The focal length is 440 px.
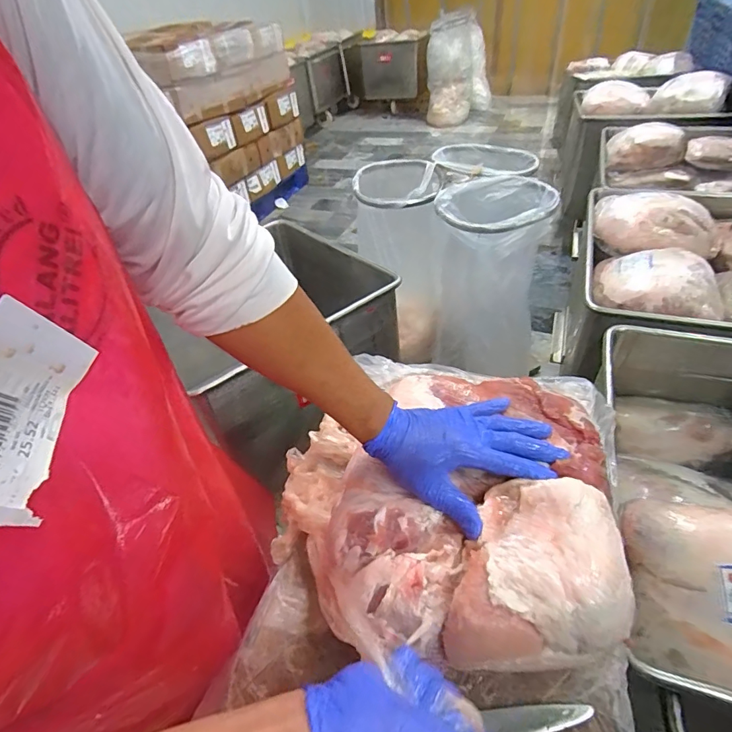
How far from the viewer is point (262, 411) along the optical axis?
1139mm

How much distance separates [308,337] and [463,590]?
25.4 centimetres

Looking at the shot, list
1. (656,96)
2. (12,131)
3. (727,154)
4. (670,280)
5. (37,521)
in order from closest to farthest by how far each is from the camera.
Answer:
(12,131)
(37,521)
(670,280)
(727,154)
(656,96)

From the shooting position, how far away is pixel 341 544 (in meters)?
0.440

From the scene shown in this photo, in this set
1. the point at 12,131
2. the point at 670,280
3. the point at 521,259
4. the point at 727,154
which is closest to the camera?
the point at 12,131

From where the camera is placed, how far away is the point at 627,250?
4.030 ft

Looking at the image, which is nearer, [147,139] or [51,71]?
[51,71]

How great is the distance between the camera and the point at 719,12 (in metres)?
1.920

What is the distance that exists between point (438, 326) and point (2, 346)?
153.8 cm

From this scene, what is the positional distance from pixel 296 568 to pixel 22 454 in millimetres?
437

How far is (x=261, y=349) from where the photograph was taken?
38.3cm

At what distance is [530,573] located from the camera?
37.8 centimetres

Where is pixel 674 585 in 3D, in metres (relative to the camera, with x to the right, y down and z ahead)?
(0.447, 0.318, 0.645)

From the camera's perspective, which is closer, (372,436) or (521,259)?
(372,436)

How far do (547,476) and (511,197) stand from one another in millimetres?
1140

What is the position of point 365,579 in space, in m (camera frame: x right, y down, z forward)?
(0.000, 0.198, 0.413)

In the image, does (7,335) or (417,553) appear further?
(417,553)

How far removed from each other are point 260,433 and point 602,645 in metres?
0.923

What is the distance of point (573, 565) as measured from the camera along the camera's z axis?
377 mm

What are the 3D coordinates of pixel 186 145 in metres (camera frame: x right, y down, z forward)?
(-0.118, -0.146, 0.293)

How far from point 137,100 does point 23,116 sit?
0.260 feet

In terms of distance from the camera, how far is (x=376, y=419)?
1.428 ft

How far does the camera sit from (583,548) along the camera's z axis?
381 mm
